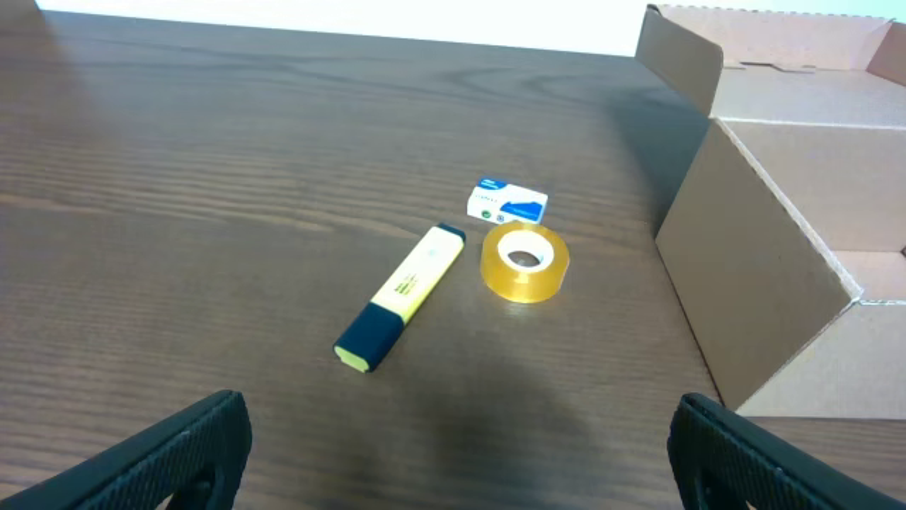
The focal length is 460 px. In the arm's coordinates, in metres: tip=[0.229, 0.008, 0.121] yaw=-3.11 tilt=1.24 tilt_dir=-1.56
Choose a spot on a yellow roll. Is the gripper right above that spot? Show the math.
Yellow roll: pixel (527, 284)
Where the gripper would land: below the picture
Offset right in the picture ≈ 0.051 m
Offset up in the picture ≈ 0.142 m
Picture right, in the arm's axes = (cos(yaw), sin(yaw)) = (cos(-3.11), sin(-3.11)) = (-1.000, -0.032)
Picture up, in the arm's axes = (-sin(yaw), cos(yaw)) = (0.032, -1.000)
Move = offset right · picture right + offset up · picture up = 0.051 · (-1.000, -0.032) + 0.142 · (0.032, -1.000) = (-0.046, -0.144) m
New position = tip + move = (0.229, 0.008) + (-0.046, -0.144) = (0.183, -0.136) m
Length of the move = √((-0.046)² + (-0.144)²) = 0.151 m
Lined up (within 0.02 m)? 0.151 ≥ 0.02, so no
